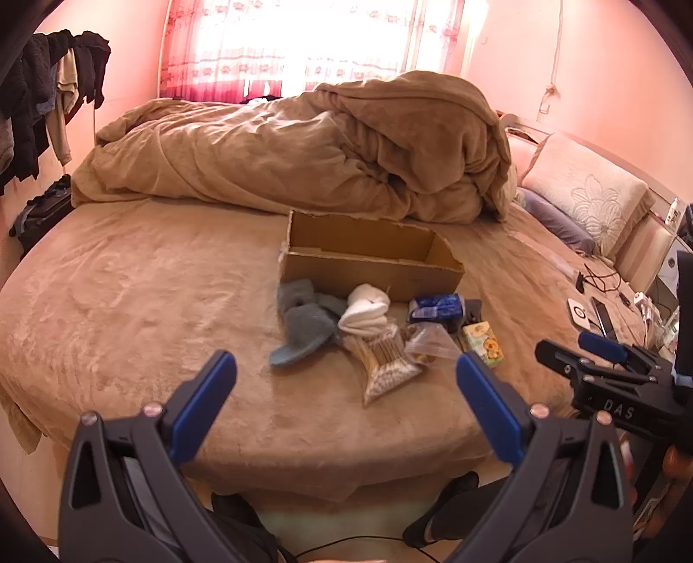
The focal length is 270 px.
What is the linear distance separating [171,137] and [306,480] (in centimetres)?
71.3

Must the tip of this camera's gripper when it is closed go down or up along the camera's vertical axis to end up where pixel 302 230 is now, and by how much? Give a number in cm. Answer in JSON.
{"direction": "up", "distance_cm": 11.3}

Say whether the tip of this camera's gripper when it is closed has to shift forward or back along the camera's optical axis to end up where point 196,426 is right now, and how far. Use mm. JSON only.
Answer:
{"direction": "back", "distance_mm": 59}

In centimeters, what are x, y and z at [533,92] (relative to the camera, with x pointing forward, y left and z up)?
(124.5, -144.1, 142.7)

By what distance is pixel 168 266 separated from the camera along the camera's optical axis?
1.131 feet

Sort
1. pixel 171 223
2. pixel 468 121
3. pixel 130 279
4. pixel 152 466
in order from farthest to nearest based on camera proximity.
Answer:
pixel 171 223, pixel 468 121, pixel 130 279, pixel 152 466

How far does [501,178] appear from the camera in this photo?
0.571 m

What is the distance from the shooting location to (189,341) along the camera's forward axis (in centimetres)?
26.1

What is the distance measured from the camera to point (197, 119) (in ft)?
1.813

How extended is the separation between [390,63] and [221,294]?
9.607 feet

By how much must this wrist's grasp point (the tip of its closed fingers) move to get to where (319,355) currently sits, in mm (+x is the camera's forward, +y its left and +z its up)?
(158, 27, -49)

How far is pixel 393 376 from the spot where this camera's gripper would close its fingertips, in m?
0.159

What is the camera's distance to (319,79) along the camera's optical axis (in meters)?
2.076

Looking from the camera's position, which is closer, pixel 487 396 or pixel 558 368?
pixel 487 396

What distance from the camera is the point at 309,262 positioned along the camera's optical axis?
31.2cm

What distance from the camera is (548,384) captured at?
29.8 cm

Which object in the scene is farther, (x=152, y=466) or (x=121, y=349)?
(x=121, y=349)

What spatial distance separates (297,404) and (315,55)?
2.872 m

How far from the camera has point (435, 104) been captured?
386 millimetres

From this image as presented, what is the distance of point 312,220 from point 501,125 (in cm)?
46.2

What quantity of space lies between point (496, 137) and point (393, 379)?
1.820ft

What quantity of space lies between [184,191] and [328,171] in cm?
32.7

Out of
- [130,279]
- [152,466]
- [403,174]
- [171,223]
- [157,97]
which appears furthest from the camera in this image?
[157,97]

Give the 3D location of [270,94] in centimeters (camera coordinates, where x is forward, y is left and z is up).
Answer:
(207.8, 72.7, 182.7)

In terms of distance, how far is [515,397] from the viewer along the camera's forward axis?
0.246 ft

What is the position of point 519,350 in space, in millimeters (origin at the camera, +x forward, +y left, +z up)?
(338, -271, -108)

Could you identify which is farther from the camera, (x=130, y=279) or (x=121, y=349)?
(x=130, y=279)
